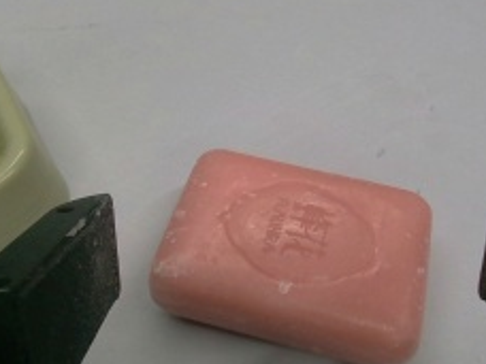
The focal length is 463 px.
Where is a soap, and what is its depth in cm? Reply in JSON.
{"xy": [293, 256], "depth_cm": 12.8}
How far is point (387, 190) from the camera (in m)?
0.142
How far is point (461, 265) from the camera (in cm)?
15.9
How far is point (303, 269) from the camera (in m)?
0.126
